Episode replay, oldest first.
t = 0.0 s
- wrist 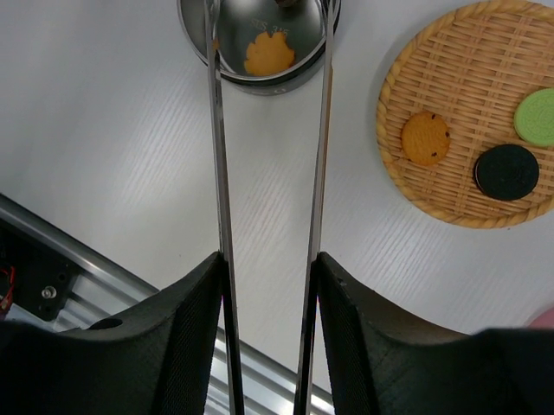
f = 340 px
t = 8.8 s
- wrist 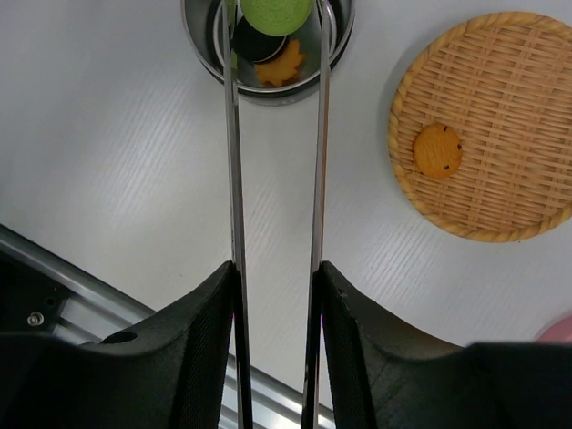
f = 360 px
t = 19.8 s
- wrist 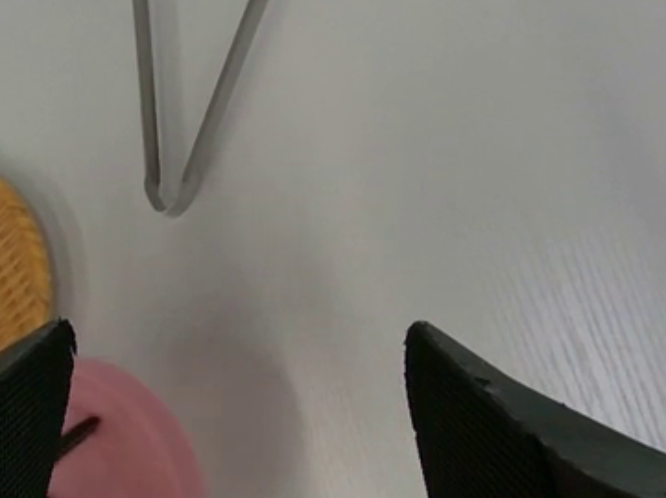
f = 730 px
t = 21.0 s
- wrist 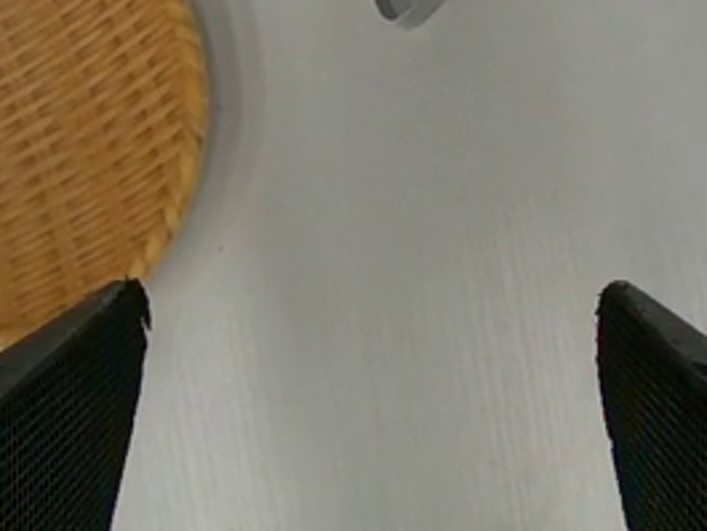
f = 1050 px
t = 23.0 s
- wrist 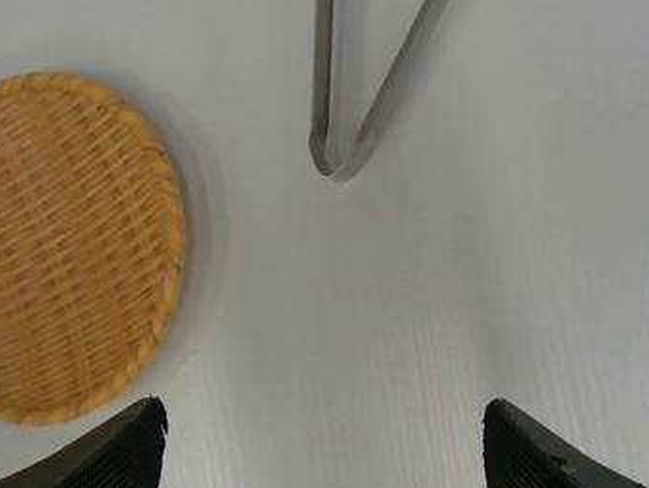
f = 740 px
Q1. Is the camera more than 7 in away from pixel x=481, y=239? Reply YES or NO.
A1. YES

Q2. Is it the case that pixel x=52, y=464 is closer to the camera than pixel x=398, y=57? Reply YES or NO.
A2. YES

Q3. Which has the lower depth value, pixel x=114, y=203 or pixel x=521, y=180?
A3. pixel x=521, y=180

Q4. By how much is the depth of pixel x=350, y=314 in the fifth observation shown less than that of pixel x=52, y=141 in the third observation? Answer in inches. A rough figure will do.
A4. 3 in

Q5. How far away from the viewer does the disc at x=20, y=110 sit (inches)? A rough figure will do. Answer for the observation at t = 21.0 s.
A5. 16 in

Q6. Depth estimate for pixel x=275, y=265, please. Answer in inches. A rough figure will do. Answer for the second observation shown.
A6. 13 in

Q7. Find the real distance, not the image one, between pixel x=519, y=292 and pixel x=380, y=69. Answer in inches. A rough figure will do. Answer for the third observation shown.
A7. 5 in

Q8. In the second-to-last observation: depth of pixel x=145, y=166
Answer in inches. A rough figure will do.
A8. 15 in

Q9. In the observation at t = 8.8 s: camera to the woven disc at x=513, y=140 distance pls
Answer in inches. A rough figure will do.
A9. 11 in

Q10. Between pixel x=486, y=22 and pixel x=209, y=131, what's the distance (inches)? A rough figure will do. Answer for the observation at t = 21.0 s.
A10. 4 in

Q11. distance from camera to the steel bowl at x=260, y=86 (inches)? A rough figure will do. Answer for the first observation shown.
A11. 10 in

